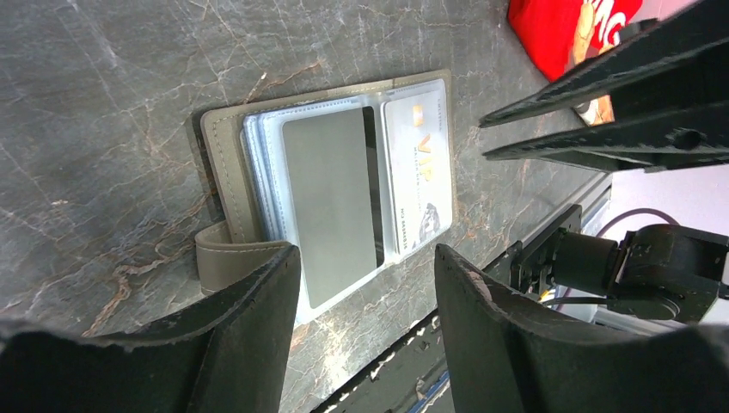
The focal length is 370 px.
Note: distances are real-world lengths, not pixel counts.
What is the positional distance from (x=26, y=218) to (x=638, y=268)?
1.391 feet

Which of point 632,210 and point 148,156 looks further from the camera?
point 632,210

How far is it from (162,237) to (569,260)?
396 millimetres

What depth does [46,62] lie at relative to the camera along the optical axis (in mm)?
101

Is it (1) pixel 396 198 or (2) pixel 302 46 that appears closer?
(2) pixel 302 46

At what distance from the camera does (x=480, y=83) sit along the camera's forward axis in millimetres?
270

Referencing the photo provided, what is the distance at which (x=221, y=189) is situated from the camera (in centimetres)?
14.2

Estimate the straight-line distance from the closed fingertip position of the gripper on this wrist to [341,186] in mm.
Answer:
38

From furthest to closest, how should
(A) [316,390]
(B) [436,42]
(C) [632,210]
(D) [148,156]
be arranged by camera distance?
1. (C) [632,210]
2. (B) [436,42]
3. (A) [316,390]
4. (D) [148,156]

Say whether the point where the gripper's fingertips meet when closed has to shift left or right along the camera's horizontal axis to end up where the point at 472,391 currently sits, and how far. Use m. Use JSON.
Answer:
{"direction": "right", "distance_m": 0.028}

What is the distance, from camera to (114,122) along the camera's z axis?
0.376ft

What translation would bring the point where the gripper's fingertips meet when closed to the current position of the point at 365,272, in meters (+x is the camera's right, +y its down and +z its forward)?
(0.000, 0.015, 0.046)

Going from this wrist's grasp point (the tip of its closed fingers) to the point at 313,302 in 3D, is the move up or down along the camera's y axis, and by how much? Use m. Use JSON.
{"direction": "down", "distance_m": 0.025}

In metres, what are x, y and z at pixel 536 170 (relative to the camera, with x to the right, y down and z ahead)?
(0.168, -0.037, 0.375)

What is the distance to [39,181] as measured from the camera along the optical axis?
0.104 metres

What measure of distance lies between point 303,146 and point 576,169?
17.25 inches

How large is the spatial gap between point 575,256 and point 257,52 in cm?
38.1

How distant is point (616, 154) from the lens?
175 millimetres

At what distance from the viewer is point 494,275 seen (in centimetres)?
34.3

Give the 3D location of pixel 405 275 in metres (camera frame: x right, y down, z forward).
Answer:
(0.023, 0.044, 0.240)

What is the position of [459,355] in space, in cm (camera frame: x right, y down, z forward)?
(2.5, 4.2, 10.6)

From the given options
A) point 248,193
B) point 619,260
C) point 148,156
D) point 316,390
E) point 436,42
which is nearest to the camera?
point 148,156

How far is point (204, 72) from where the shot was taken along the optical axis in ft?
0.430

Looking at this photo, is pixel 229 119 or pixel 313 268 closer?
pixel 229 119

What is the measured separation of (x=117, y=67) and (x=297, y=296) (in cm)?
9.5

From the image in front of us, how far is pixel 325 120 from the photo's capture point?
6.28 inches
